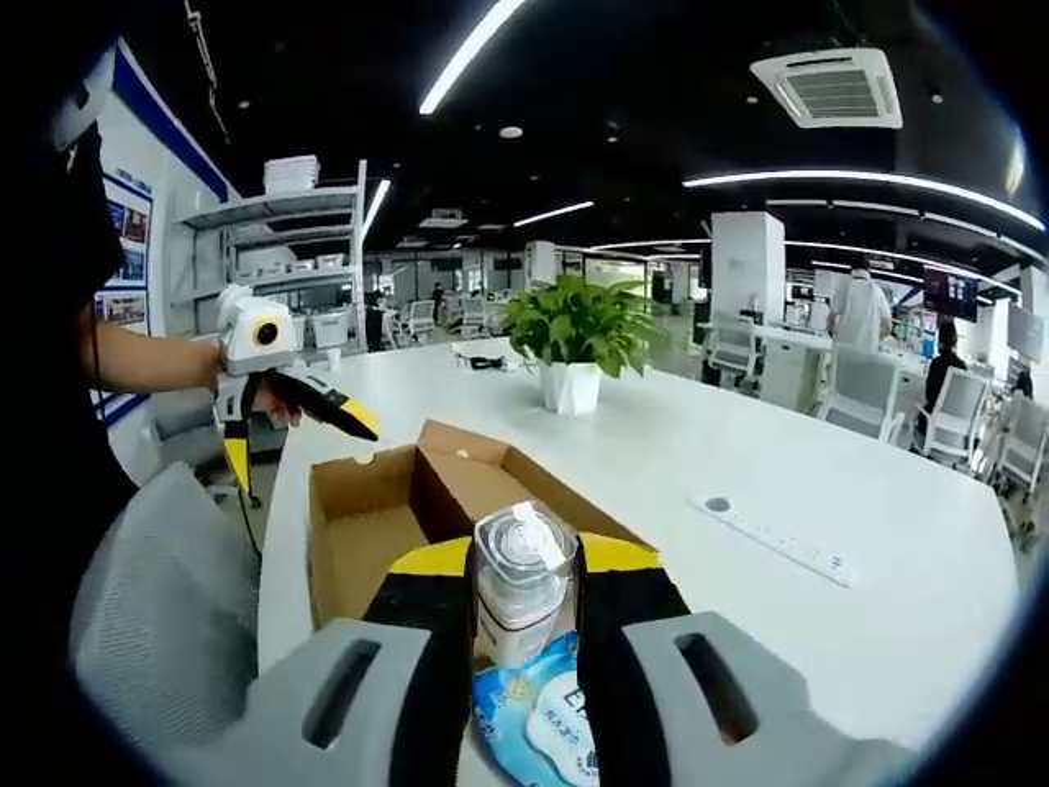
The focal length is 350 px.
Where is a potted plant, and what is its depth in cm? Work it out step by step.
Position in the image: (584, 328)
Opposite edges: (537, 360), (645, 313)
Apparent size = sqrt((645 - 537)^2 + (360 - 313)^2) = 118 px
Actual size ≈ 26.8 cm
Depth = focal length * actual size / apparent size = 350 * 26.8 / 118 = 79.5 cm
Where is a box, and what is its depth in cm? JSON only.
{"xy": [420, 495], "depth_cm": 45.4}
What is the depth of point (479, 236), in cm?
619.1
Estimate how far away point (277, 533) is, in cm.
36.2
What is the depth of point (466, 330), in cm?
624.5
